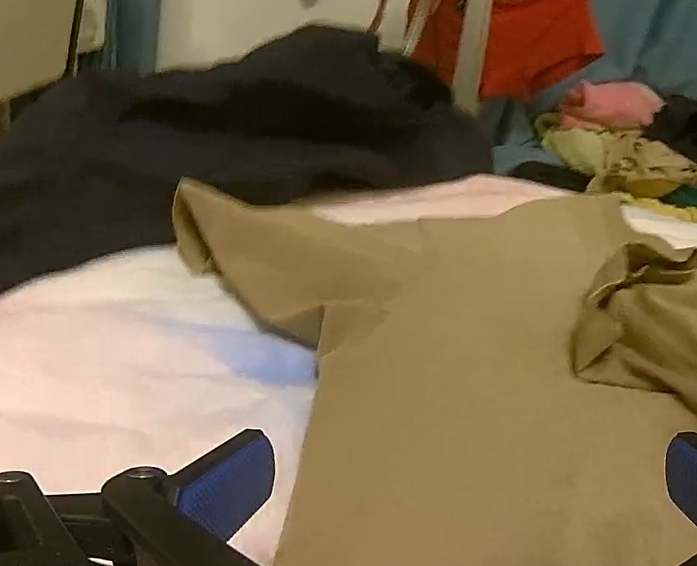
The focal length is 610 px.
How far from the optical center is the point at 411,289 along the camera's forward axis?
37.1 centimetres

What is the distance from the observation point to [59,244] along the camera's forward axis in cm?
38.6

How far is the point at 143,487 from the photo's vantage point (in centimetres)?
9.5

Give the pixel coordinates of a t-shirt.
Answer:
(467, 375)

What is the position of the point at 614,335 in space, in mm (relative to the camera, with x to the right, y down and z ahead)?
(159, 32, 342)

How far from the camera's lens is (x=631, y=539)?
224 mm

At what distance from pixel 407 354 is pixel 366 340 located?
2.4cm

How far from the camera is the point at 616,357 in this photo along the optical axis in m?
0.33

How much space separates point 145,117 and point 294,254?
0.17 metres

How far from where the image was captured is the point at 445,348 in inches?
12.98

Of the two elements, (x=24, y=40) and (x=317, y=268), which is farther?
(x=24, y=40)

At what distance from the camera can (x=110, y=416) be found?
0.28m

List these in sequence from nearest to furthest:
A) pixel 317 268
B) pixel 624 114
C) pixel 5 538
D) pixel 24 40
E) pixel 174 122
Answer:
pixel 5 538 < pixel 317 268 < pixel 174 122 < pixel 24 40 < pixel 624 114

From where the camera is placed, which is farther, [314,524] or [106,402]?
[106,402]

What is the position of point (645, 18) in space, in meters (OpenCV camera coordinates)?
(0.691, -0.655, 1.250)

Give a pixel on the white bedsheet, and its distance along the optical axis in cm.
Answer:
[57,375], 30.2 cm

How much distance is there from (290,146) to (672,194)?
3.026ft

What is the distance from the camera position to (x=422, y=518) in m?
0.24

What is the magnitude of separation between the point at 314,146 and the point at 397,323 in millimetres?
187
